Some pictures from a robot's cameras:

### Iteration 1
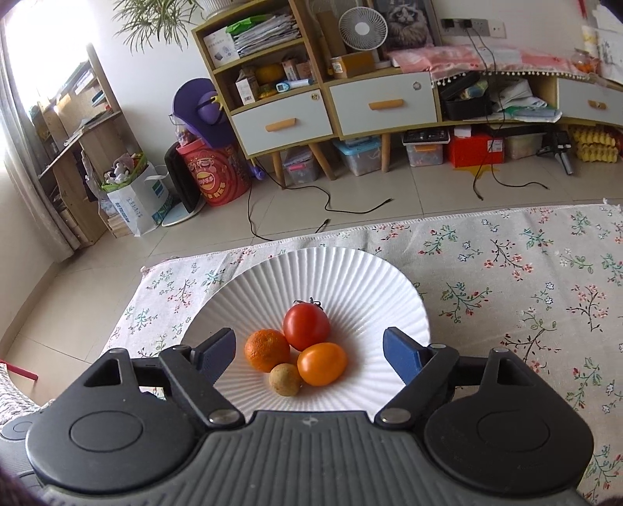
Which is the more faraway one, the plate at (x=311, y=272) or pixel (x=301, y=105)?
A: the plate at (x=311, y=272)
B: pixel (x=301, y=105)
B
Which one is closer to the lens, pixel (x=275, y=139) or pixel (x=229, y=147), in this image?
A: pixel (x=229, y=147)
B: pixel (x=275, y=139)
B
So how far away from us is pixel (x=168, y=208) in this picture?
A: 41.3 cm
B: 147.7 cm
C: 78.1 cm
B

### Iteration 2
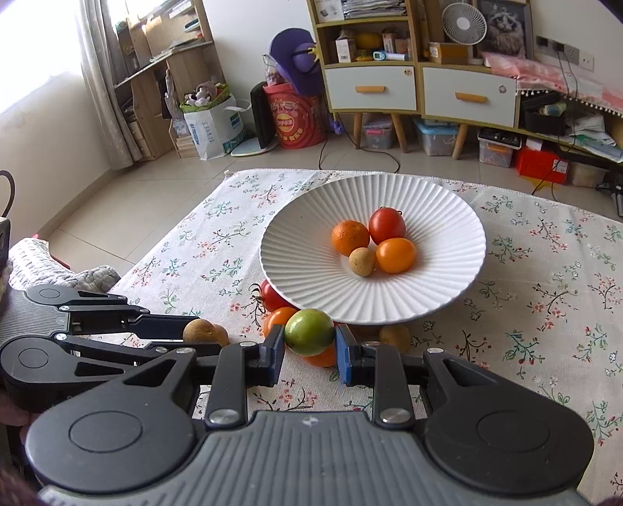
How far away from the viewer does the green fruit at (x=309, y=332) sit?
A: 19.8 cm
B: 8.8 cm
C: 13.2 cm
C
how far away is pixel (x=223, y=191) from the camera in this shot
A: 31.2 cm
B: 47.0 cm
B
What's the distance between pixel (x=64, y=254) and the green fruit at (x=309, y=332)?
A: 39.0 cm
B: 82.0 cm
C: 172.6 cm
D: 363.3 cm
C

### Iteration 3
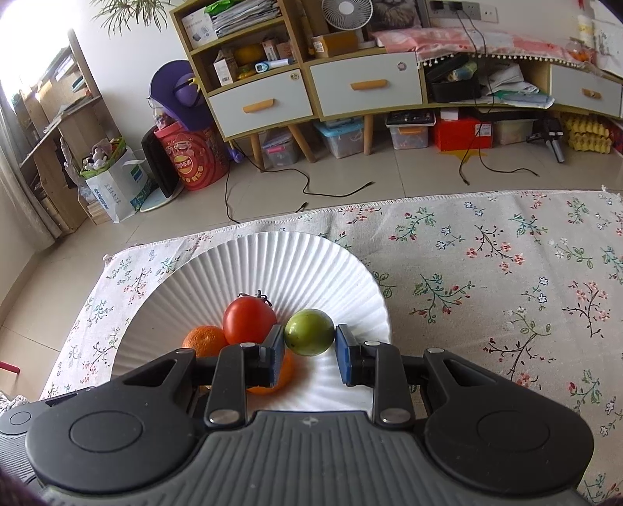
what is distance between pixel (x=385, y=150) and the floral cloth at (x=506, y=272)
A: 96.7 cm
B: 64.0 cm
A
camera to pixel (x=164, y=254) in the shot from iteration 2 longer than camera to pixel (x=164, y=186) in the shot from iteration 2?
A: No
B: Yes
A
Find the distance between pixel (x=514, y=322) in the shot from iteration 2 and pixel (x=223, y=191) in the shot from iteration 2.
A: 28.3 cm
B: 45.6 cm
B
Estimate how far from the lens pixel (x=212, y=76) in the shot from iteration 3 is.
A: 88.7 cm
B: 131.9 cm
A
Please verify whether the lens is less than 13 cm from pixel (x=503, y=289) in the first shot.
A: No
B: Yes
A
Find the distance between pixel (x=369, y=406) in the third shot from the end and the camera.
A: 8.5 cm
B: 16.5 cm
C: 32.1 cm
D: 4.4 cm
B
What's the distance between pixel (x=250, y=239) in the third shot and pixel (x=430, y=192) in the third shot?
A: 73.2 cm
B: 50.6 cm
A
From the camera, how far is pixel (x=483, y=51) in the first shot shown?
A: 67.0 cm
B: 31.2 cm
A
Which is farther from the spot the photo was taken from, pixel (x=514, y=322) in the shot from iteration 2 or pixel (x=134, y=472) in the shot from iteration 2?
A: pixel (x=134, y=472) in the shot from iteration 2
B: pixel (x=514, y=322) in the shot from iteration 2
B
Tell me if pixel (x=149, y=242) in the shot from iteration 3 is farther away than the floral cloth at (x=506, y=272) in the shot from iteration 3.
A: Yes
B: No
A
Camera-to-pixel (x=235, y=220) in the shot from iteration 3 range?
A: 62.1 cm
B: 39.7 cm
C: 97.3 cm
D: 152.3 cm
C
